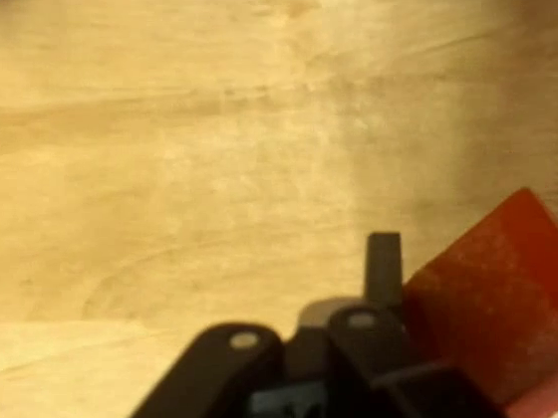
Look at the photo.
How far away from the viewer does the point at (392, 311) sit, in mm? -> 129 mm.
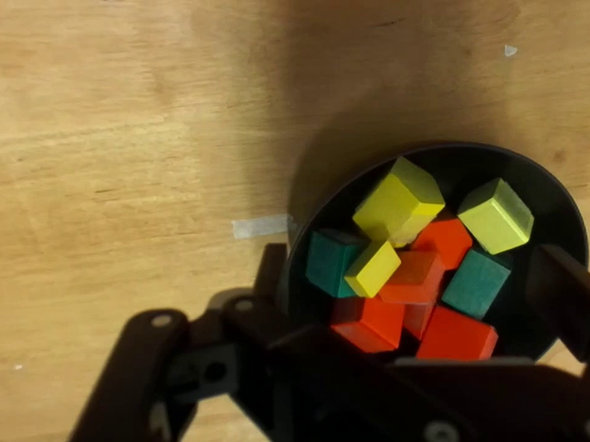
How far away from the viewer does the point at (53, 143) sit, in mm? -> 276 mm.
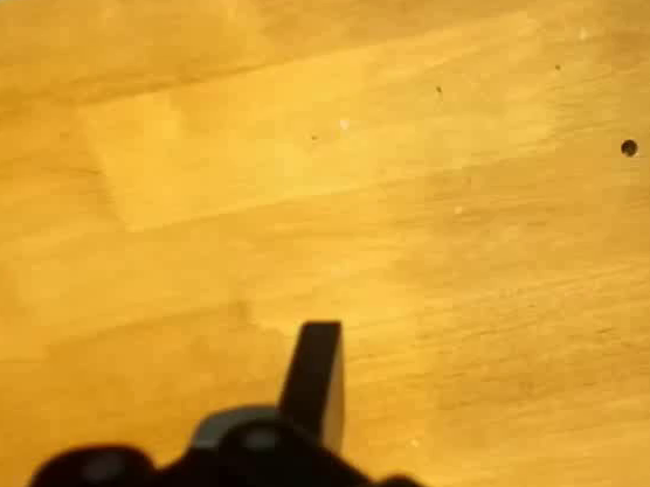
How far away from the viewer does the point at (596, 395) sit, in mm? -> 514 mm.
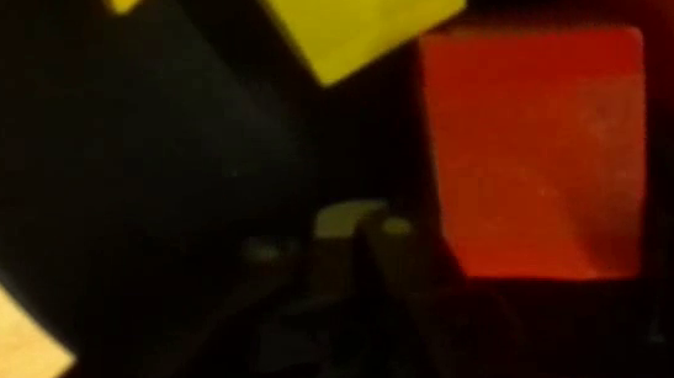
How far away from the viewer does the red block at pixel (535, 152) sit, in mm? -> 135 mm.
